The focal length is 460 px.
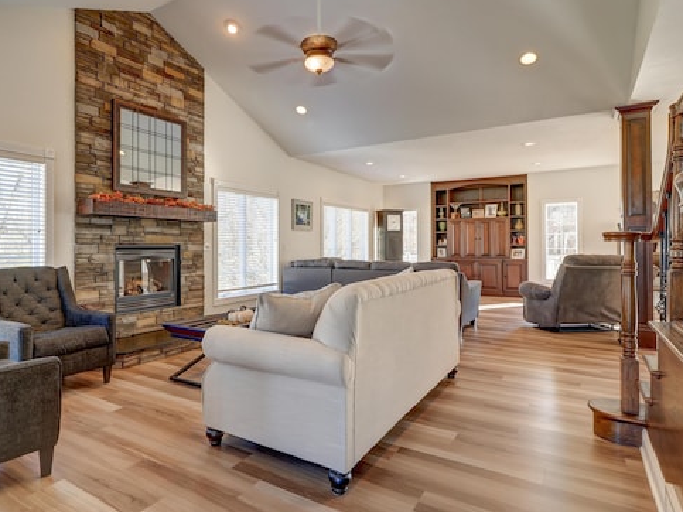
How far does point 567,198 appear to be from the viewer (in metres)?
9.27

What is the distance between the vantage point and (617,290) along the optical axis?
5975 mm

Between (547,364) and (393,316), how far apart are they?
258 centimetres

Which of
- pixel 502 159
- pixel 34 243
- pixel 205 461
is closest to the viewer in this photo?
pixel 205 461

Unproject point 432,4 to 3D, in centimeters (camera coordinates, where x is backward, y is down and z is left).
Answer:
(-447, -242, -86)

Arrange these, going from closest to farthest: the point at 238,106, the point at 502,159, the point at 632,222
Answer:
1. the point at 632,222
2. the point at 238,106
3. the point at 502,159

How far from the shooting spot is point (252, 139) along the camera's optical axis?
6863 mm

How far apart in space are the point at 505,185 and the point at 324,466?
898cm

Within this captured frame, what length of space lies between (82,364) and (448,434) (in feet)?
8.86

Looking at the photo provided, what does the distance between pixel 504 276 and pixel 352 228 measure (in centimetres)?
325

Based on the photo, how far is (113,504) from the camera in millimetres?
2004

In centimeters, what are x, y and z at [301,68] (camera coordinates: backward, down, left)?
(-556, -230, 49)

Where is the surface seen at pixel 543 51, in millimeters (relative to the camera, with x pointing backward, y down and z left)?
(-4762, -2053, -2013)

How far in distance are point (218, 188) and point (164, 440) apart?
4158mm

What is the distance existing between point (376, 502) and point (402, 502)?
0.37ft

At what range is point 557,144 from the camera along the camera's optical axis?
7.03 meters

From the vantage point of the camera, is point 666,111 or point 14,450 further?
point 666,111

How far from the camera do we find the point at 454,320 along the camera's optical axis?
3804 millimetres

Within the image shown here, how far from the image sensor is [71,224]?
4.34 m

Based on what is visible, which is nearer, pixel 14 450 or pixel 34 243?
pixel 14 450

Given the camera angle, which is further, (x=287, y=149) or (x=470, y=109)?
(x=287, y=149)

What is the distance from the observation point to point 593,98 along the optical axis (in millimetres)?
5221

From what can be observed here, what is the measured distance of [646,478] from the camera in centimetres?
238
